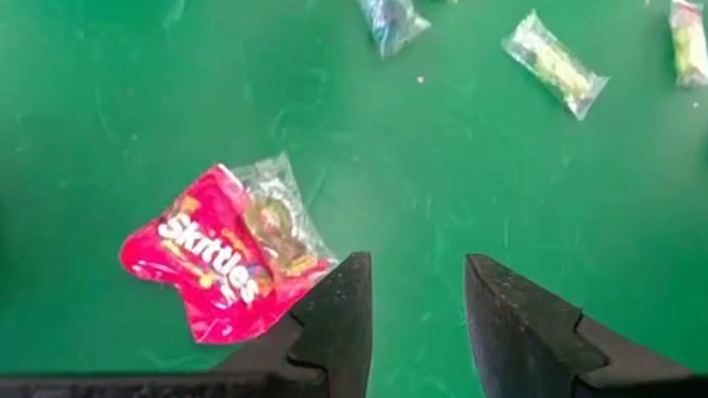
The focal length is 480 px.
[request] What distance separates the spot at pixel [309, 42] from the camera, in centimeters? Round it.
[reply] 29cm from the camera.
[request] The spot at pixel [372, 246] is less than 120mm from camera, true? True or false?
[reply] False
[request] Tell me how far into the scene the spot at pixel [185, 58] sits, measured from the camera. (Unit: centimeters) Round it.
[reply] 27cm, roughly.
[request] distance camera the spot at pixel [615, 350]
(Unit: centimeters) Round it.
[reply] Roughly 6cm.
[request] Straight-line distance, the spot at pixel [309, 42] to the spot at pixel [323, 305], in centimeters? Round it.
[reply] approx 24cm
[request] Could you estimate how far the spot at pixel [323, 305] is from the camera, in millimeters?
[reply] About 78mm.
